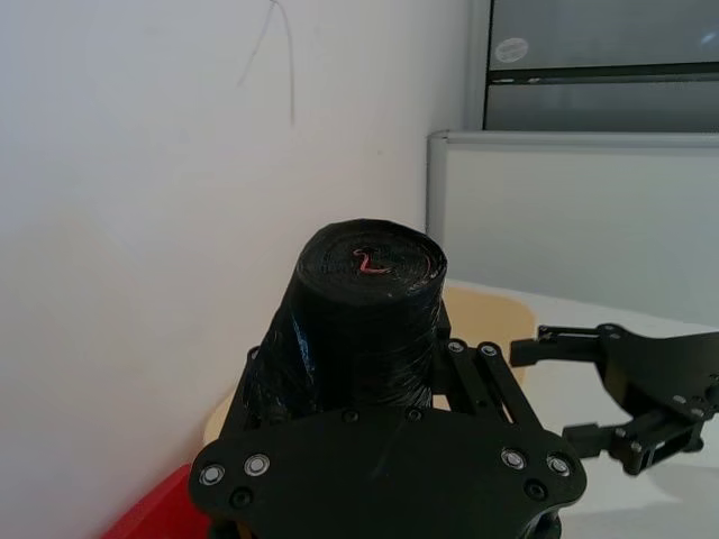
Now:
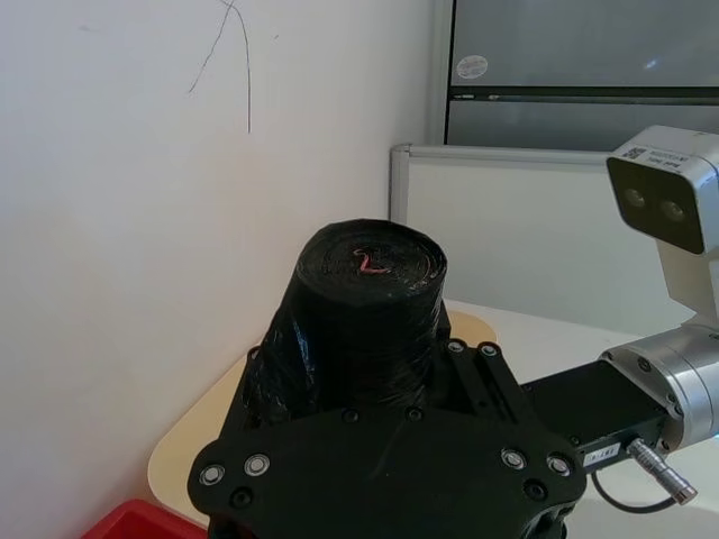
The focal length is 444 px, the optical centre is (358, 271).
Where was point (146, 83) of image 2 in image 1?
[200, 80]
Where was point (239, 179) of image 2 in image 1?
[284, 168]
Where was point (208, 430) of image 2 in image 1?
hidden
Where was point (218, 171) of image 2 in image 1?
[264, 161]
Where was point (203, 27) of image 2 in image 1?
[250, 24]
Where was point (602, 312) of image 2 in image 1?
[648, 299]
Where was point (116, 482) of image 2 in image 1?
[177, 448]
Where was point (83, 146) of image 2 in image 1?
[147, 140]
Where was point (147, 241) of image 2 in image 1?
[202, 228]
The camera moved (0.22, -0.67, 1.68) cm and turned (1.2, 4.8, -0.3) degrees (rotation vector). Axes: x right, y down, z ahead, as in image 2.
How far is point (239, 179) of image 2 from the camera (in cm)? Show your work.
In image 1: (284, 168)
Lens distortion: small
Corrected for the turn = (284, 168) rotated by (-1.2, -4.8, 0.3) degrees = (246, 176)
Shift in x = 246 - 239 = 7 px, too small to triangulate
Depth ≈ 44.1 cm
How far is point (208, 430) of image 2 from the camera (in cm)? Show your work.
In image 1: hidden, so can't triangulate
Depth ≈ 42.5 cm
